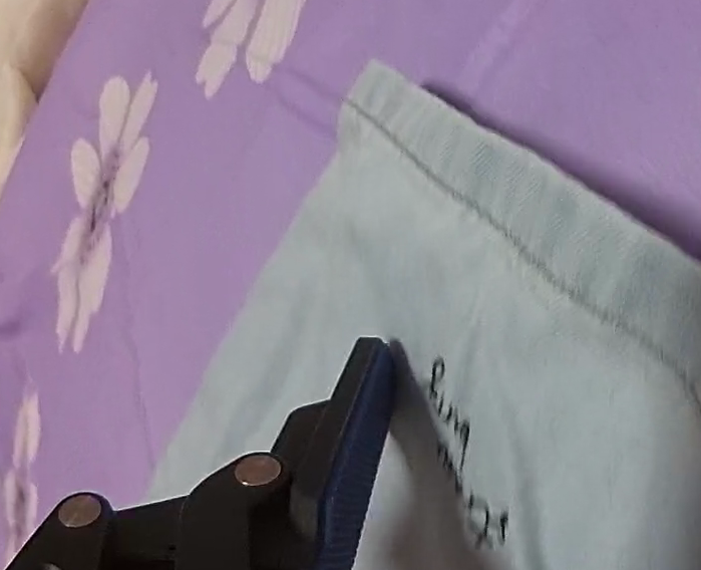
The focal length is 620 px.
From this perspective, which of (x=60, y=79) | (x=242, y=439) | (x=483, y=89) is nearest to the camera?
(x=483, y=89)

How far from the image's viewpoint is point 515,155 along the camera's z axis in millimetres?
124

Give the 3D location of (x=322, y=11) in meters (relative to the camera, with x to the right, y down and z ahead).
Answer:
(-0.016, -0.116, 0.250)

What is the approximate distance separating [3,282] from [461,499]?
2.319 ft

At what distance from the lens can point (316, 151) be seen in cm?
21.3

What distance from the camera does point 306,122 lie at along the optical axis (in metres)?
0.23

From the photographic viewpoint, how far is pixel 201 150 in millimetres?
321

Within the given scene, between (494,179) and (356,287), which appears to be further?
(356,287)

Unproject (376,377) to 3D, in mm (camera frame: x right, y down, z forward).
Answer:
(5, 18, 119)

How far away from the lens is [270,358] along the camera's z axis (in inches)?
7.19

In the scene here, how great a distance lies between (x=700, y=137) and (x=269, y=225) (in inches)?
6.22

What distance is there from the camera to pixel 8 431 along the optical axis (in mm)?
657

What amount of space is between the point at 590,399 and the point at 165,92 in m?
0.42

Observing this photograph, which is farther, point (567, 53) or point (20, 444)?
point (20, 444)

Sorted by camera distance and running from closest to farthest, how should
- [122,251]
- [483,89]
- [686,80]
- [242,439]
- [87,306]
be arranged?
1. [686,80]
2. [483,89]
3. [242,439]
4. [122,251]
5. [87,306]

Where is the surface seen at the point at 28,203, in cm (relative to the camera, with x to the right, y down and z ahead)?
(-37.7, -7.7, 64.2)

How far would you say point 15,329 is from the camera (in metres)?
0.66

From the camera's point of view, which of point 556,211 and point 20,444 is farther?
point 20,444

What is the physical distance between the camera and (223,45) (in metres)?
0.36

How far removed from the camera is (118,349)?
35.0 centimetres

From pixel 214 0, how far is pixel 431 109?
0.34 metres

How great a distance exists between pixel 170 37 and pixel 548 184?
0.47 metres

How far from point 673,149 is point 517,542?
78mm
